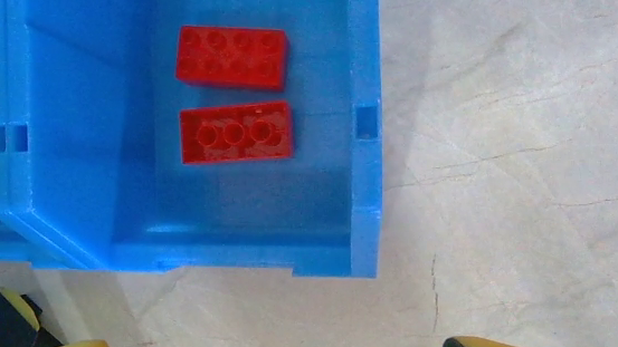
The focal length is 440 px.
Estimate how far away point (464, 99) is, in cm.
25.1
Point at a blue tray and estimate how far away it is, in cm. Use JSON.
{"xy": [85, 11], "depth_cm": 21.8}
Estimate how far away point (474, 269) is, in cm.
25.2
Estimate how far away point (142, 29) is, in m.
0.273
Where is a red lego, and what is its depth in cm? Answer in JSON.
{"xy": [228, 57], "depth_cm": 25.6}
